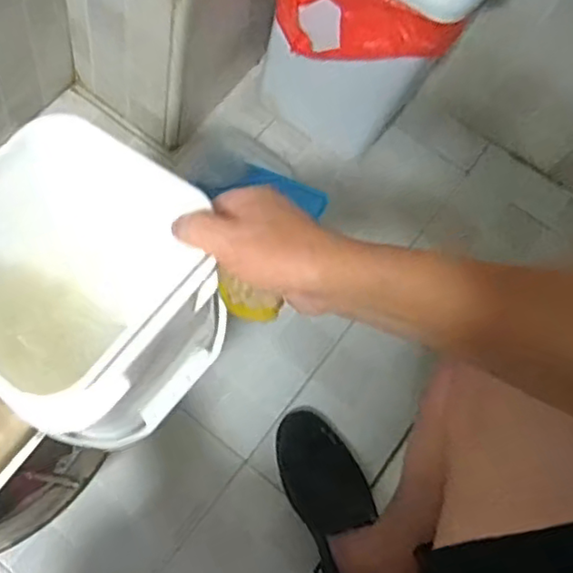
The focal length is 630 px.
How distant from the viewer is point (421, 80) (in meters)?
1.07

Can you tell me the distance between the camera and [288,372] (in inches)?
34.87

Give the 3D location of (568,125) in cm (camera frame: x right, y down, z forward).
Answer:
(40.1, -23.5, 105.5)

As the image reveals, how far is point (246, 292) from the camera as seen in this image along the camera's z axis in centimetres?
45.6

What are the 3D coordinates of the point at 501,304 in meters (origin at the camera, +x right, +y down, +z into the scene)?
(0.120, 0.012, 0.402)

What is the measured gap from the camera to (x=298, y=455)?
32.68 inches

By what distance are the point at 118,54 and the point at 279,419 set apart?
569 millimetres

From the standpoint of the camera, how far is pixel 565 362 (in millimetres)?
402

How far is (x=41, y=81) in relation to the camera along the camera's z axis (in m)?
0.93

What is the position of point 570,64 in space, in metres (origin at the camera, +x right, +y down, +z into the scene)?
(0.375, -0.303, 0.988)

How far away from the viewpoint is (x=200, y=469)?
802 mm

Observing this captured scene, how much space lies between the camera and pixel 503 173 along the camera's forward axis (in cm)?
113.2

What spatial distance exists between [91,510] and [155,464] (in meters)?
0.10

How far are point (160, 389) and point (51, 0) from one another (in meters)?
0.62

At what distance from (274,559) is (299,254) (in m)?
0.53

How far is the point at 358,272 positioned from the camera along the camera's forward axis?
41.0cm
